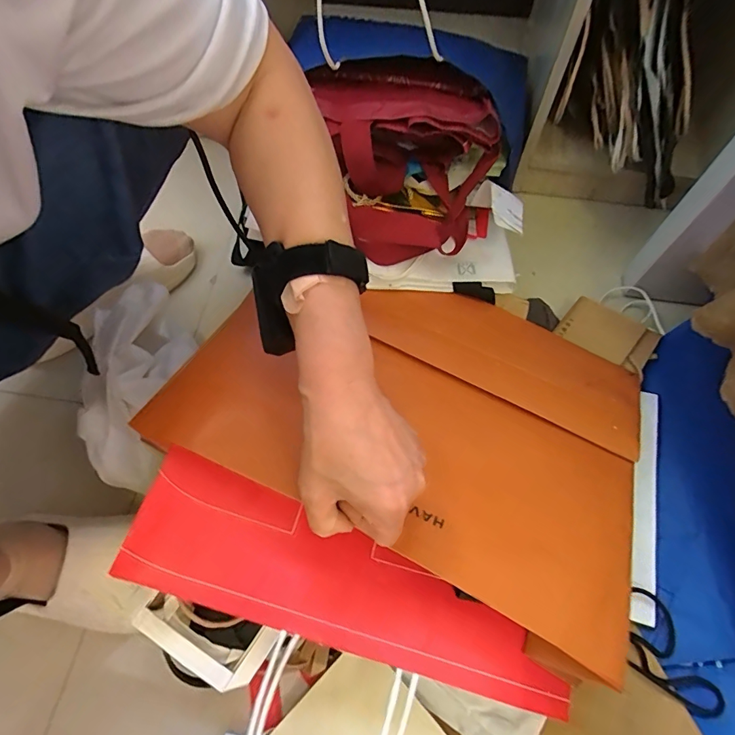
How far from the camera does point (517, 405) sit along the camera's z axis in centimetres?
43.1

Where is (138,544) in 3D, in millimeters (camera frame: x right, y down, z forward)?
(-182, 140, 337)

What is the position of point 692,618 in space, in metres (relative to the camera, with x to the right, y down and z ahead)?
(0.292, 0.226, 0.382)

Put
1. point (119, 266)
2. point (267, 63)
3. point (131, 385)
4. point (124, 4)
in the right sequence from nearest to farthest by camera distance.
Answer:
point (124, 4), point (267, 63), point (119, 266), point (131, 385)

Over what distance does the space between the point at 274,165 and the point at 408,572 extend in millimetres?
322

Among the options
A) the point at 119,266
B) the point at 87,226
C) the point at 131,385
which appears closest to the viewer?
the point at 87,226

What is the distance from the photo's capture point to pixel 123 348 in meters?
0.432

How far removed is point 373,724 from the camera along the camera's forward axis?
367 millimetres

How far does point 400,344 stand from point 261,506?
0.684 ft

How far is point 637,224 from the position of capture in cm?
63.8

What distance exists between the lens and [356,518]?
0.299 meters

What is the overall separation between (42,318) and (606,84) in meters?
0.669

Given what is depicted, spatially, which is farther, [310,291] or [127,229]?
[127,229]

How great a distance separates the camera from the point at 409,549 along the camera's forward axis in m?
0.303

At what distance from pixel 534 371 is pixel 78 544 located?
0.479 metres

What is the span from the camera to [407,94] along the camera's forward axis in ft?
1.524

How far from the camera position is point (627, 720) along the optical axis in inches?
14.07

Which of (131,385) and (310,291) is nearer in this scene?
(310,291)

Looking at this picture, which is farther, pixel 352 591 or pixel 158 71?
pixel 352 591

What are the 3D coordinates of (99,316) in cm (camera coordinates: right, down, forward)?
(-31.2, -5.9, 49.5)

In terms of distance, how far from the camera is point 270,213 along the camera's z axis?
0.275 metres

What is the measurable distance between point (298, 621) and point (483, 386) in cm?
27.1

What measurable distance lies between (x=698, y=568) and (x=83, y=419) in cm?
60.1
